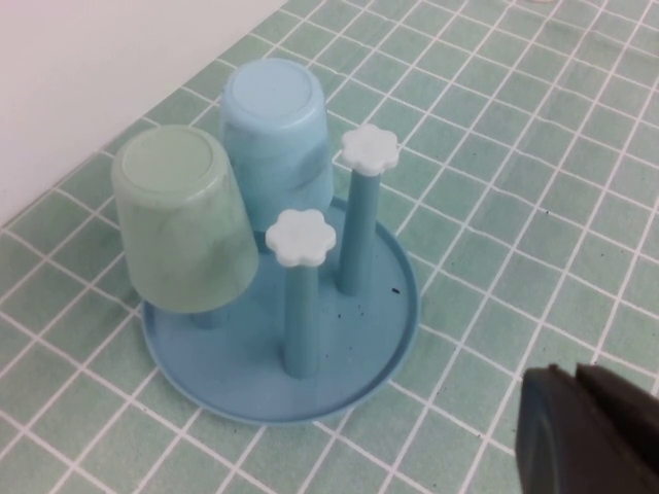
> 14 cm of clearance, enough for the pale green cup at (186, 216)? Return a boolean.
true
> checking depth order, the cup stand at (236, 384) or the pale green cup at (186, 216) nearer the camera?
pale green cup
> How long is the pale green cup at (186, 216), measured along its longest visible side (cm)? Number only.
10.4
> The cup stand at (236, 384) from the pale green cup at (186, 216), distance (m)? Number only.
0.125
